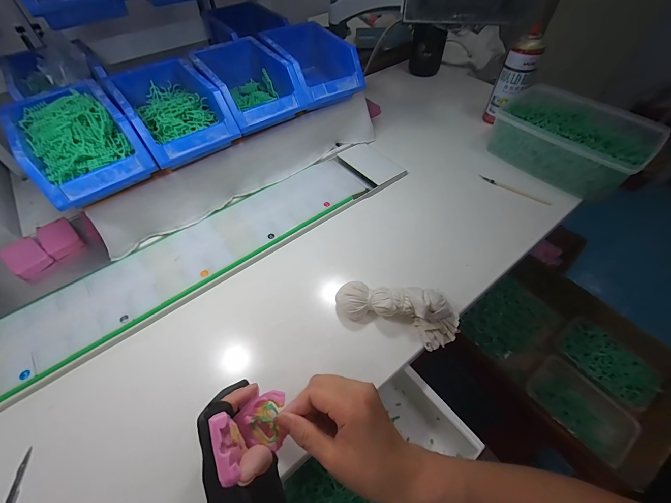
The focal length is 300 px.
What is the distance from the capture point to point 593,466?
462mm

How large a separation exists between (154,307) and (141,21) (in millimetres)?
558

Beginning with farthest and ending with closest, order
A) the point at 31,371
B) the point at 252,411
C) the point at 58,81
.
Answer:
1. the point at 58,81
2. the point at 31,371
3. the point at 252,411

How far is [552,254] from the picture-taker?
125.8 centimetres

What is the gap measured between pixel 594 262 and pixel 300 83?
4.158 feet

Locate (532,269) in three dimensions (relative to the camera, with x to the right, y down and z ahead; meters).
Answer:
(0.446, 0.041, 0.680)

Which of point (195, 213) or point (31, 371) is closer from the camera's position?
point (31, 371)

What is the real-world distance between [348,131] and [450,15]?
25.1 centimetres

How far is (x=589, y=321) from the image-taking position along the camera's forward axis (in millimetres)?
642

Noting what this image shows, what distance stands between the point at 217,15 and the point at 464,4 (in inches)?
19.25

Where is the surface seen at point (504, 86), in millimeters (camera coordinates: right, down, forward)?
(360, -352, 639)

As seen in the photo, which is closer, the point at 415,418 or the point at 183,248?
the point at 415,418

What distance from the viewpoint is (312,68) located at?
0.63 m

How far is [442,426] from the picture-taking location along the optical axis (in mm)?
411

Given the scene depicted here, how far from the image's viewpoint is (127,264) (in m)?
0.46

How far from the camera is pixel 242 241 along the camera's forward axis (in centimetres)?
48.3

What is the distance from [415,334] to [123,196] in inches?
17.65

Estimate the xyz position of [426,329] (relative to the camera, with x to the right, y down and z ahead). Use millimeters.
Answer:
(118, 101, 387)

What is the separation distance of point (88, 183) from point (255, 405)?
34.3 centimetres

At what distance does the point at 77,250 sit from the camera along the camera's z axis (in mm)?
487

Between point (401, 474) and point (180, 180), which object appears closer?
point (401, 474)

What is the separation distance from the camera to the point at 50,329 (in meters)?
0.39

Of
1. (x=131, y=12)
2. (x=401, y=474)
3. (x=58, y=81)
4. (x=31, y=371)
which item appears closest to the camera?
(x=401, y=474)
